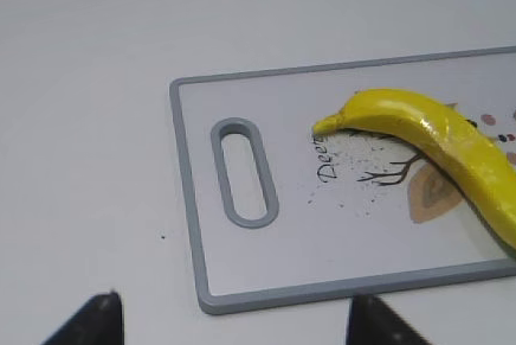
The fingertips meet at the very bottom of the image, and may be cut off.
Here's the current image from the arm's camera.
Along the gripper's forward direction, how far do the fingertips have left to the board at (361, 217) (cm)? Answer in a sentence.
Along the tool axis, the board at (361, 217) sits beyond the tool tip by 27.6 centimetres.

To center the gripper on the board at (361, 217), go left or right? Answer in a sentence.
Relative to my fingers, the board at (361, 217) is on my right.

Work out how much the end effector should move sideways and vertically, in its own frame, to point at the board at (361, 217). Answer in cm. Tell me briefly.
It's 9.3 centimetres to the right and 9.4 centimetres down.

